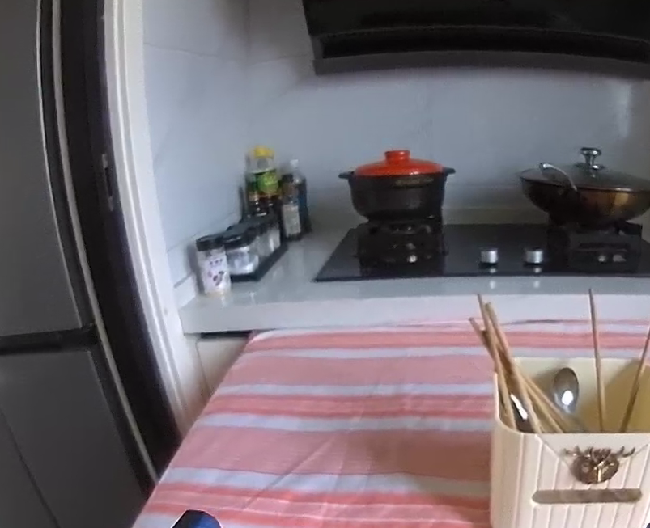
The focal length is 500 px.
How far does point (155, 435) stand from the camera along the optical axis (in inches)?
36.44

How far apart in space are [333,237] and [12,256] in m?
0.76

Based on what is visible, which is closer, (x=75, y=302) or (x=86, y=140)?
(x=86, y=140)

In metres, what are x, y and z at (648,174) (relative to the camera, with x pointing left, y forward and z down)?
(-0.861, 1.160, -0.295)

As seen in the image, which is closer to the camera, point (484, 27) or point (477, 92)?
point (484, 27)

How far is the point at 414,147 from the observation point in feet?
4.26

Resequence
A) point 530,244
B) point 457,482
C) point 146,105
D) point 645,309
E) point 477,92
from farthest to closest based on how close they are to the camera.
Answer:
point 477,92, point 530,244, point 146,105, point 645,309, point 457,482

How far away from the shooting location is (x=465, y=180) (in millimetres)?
1289

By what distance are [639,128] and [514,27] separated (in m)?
0.46

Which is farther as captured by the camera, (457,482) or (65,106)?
(65,106)

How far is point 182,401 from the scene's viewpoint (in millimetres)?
894

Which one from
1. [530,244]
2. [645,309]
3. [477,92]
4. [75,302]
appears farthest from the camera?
[477,92]

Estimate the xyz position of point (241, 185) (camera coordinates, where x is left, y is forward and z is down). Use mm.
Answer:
(213, 1249, -202)

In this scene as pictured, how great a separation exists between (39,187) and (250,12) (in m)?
0.76

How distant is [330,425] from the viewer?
574 millimetres

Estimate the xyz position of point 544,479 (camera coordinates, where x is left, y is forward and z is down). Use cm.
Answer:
(-16.7, 33.1, 16.3)

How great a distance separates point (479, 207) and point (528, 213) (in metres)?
0.13

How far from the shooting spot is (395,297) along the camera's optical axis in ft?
2.68

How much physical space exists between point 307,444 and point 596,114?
1140mm

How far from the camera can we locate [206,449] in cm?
55.8

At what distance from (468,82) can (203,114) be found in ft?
2.18

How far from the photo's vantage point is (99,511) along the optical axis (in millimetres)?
1053

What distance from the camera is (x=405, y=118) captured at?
128.3 cm
